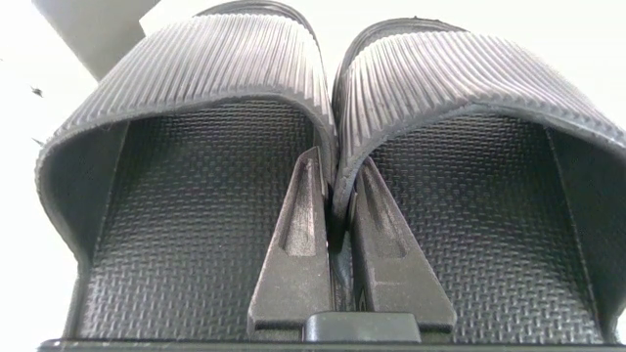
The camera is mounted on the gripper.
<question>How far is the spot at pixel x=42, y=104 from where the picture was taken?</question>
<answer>50.8 centimetres</answer>
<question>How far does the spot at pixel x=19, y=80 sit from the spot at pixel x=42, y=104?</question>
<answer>4.3 centimetres</answer>
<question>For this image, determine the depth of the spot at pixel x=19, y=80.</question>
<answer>47.6 centimetres</answer>
